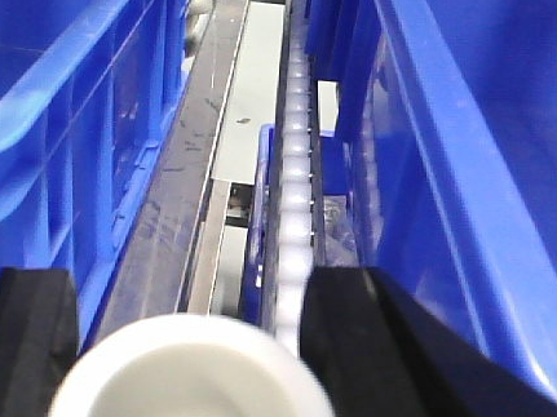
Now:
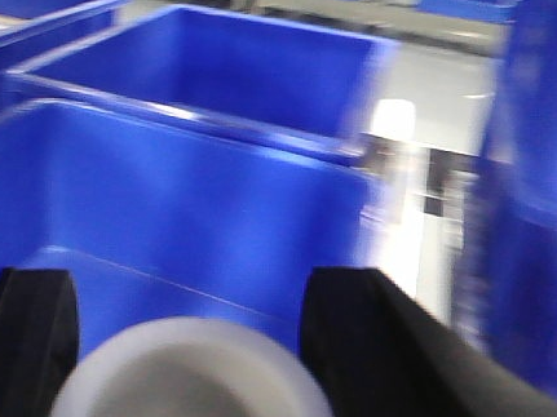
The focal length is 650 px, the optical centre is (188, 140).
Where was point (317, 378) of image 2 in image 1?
on the gripper
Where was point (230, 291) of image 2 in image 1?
hidden
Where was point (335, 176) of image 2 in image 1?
out of view
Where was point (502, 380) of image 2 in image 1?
on the gripper
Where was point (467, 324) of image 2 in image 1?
[301, 58]
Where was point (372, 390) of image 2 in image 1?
on the gripper
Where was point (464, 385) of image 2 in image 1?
on the gripper
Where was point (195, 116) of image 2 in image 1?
out of view
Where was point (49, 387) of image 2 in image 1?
on the gripper
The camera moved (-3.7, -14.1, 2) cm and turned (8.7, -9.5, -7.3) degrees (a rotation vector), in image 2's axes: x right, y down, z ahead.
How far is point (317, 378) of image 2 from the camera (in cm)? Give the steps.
Same point in image 1: it moves with the camera, so can't triangulate
Depth ≈ 10.4 cm
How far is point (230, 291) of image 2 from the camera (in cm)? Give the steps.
Same point in image 1: hidden, so can't triangulate
Depth ≈ 60.0 cm
